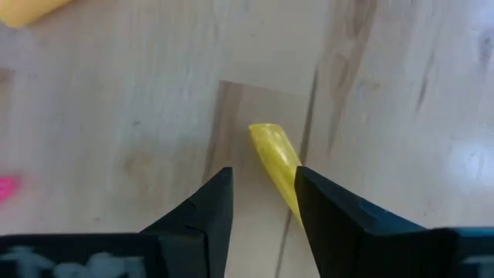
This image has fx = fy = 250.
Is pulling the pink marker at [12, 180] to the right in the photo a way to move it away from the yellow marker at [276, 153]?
no
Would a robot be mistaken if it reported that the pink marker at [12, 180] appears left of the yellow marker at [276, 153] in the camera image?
no
